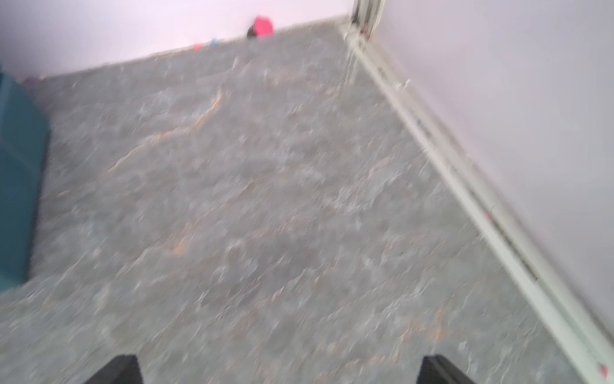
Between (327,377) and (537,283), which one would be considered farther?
(537,283)

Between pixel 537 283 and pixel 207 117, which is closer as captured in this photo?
pixel 537 283

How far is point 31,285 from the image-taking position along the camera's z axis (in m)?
0.26

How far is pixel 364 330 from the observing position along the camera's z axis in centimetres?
27.3

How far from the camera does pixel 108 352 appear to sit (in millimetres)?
237

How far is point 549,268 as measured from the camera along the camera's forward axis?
0.33 meters

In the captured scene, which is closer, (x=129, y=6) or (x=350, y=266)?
(x=350, y=266)

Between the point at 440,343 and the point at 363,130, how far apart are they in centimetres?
24.2

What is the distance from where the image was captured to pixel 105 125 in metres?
0.37

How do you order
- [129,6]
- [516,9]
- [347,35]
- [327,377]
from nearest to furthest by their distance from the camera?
[327,377], [516,9], [129,6], [347,35]

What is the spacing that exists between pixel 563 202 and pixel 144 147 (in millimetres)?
460

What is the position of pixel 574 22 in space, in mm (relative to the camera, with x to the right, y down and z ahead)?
(233, -138, 297)

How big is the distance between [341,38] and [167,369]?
0.49 metres

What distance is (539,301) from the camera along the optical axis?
307mm

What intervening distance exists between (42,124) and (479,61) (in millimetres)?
526

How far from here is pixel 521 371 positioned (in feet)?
0.89

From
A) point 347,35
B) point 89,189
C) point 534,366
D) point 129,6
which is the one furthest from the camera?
point 347,35

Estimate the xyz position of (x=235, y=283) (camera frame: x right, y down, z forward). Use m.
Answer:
(-0.069, 0.082, 0.281)

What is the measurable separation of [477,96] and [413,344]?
0.28 m

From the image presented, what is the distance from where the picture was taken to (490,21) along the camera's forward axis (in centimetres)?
36.4

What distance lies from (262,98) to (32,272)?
321mm

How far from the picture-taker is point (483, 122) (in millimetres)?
389

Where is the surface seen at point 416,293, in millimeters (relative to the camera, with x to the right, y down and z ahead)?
(103, 91, 297)
